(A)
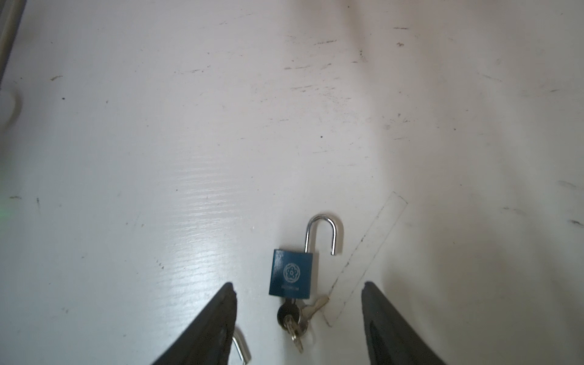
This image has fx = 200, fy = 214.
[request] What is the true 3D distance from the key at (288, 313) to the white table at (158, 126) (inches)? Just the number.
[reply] 6.4
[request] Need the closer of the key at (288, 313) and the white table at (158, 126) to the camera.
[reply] key
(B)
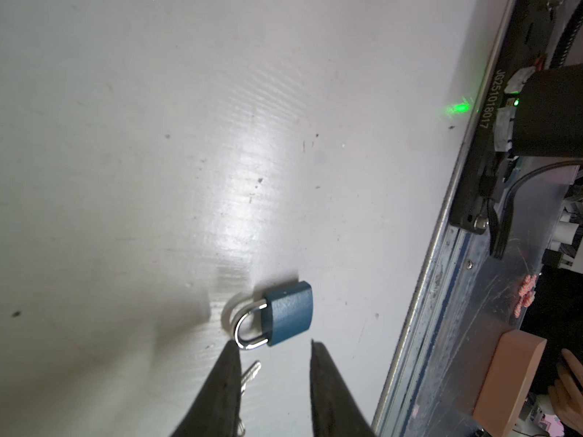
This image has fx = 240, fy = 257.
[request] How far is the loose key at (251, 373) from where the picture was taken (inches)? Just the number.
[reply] 4.8
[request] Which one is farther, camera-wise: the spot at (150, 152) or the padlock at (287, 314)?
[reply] padlock at (287, 314)
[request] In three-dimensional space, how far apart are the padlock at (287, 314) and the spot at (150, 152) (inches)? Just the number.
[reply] 3.4
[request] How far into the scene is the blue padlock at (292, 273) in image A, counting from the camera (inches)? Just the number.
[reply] 4.9
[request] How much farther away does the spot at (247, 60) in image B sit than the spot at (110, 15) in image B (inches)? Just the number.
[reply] 1.0
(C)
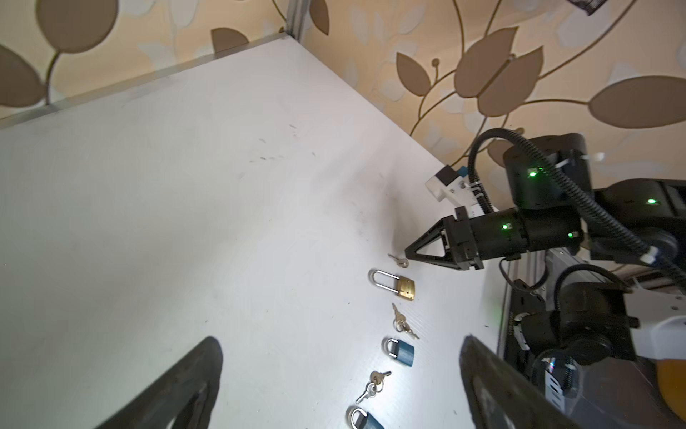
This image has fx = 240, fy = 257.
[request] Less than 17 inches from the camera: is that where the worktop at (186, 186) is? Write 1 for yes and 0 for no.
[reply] 1
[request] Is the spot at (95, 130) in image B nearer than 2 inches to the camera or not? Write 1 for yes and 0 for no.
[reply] 0
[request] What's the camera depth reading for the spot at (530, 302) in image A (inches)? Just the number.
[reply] 4.9
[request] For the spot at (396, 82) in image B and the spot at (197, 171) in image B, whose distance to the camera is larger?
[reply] spot at (396, 82) in image B
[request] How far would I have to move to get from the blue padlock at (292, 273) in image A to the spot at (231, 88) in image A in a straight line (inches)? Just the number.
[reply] 5.7
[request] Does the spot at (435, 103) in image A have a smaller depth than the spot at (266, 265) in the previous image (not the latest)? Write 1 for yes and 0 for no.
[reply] 0
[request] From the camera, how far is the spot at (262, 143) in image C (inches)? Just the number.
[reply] 16.4
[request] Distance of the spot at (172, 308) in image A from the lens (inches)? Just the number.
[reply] 5.1
